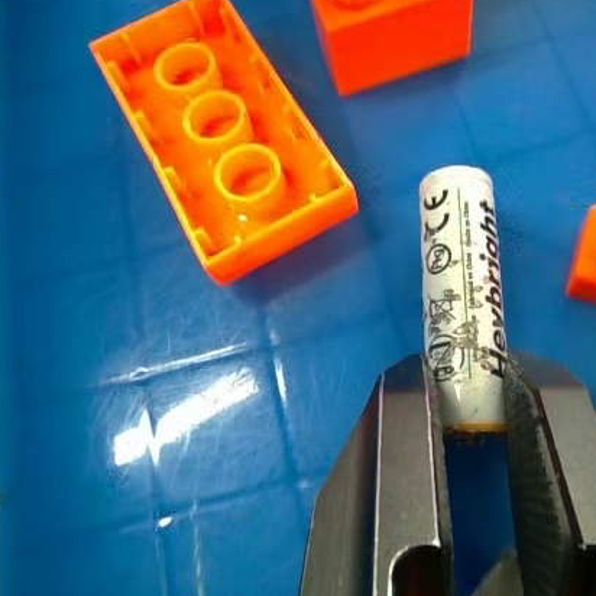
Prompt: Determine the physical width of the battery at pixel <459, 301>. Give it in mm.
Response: The battery at pixel <459, 301>: about 15 millimetres.

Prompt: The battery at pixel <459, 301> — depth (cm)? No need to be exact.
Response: It's 10 centimetres away.

